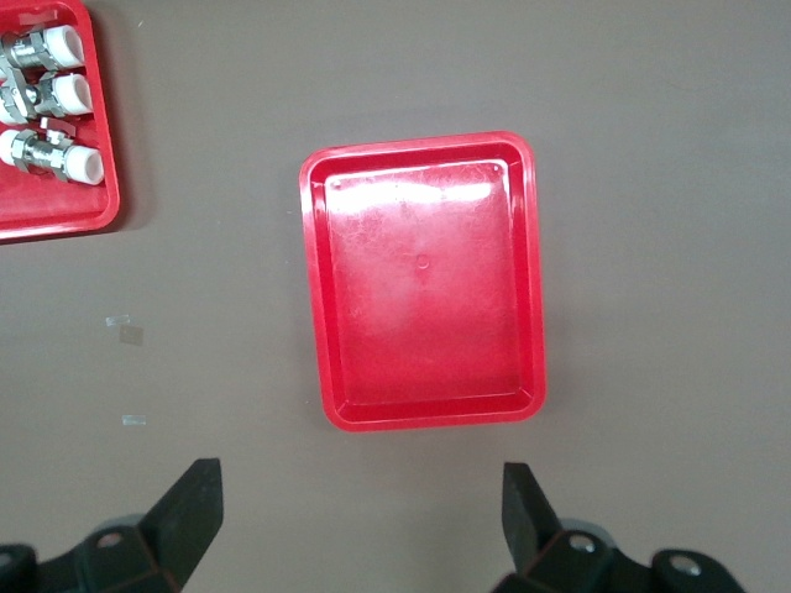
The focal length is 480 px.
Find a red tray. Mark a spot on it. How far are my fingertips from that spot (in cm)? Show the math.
Where the fingertips would meet: pixel (367, 472), depth ≈ 16.4 cm
Red tray: pixel (422, 227), depth ≈ 56.8 cm
Ahead = object depth - fingertip depth = 56.8 - 16.4 = 40.4 cm
Right of the fingertips ≈ 3.9 cm
Down from the fingertips ≈ -14.3 cm
Distance = √(ahead² + right² + down²) = √(40.4² + 3.9² + (-14.3)²) = 43.0 cm
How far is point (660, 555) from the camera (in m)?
0.099
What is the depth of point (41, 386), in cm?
61.5
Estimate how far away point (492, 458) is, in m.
0.599
